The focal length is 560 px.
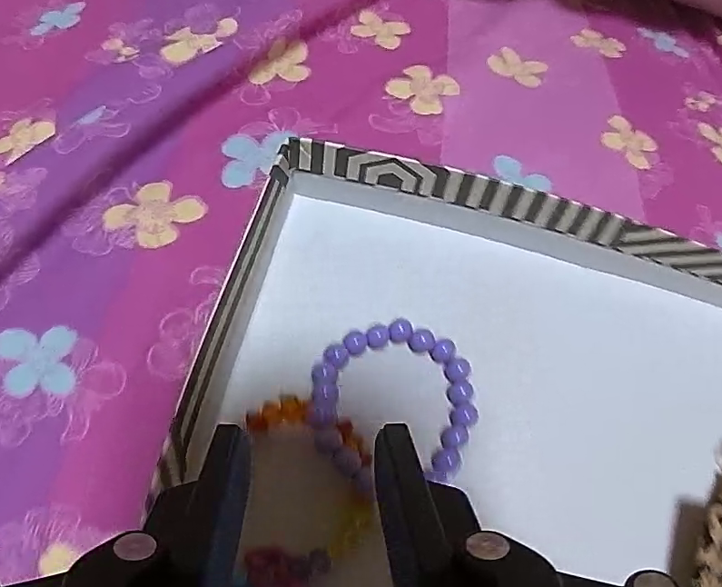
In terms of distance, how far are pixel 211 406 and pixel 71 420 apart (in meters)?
0.06

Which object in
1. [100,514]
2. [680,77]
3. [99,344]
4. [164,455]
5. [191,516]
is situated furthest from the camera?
[680,77]

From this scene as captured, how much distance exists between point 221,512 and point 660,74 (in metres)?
0.41

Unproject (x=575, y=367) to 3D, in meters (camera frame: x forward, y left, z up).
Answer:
(0.220, -0.090, -0.030)

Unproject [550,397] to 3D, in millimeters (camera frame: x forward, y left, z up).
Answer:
(212, -76, -41)

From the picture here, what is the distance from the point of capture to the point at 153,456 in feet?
0.61

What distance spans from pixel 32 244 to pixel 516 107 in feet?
0.87

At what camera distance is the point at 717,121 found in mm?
331

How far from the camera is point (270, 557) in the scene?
0.17 metres

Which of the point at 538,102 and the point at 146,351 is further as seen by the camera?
the point at 538,102

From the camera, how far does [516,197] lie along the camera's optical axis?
22.2 centimetres

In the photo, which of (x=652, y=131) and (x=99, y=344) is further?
(x=652, y=131)

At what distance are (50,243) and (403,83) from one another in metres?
0.20

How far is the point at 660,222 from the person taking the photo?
10.75 inches

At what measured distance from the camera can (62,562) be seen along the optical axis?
0.531 feet

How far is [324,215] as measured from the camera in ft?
0.80

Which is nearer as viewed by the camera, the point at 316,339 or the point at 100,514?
the point at 100,514

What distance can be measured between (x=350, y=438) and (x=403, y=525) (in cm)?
11.0

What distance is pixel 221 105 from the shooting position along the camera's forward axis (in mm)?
275

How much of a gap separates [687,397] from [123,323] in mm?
247

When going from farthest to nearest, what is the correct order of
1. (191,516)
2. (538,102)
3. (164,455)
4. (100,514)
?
1. (538,102)
2. (100,514)
3. (164,455)
4. (191,516)

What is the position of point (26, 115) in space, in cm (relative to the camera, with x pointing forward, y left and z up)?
(26.5, 18.8, 10.3)

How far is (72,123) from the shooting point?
0.776ft
